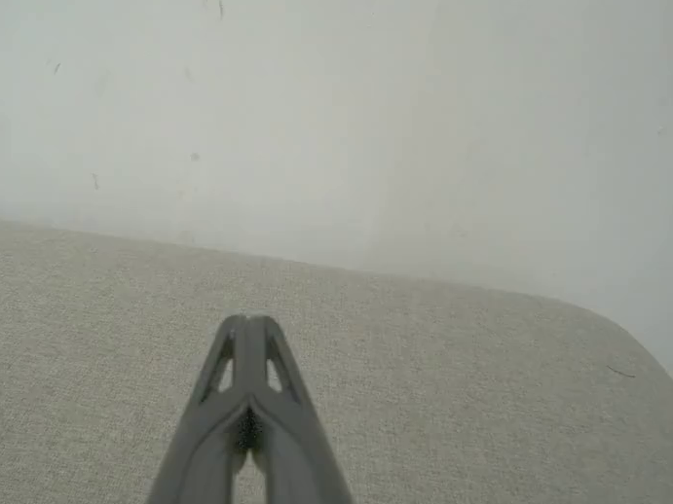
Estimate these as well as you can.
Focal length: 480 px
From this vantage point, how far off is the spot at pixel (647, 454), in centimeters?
32.9 cm
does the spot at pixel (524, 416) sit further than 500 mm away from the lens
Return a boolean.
False
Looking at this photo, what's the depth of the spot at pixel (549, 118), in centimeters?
51.3 cm
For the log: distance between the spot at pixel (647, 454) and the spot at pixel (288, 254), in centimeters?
38.9 cm
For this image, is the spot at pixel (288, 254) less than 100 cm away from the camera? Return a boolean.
True
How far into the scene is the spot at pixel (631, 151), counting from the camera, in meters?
0.532 m
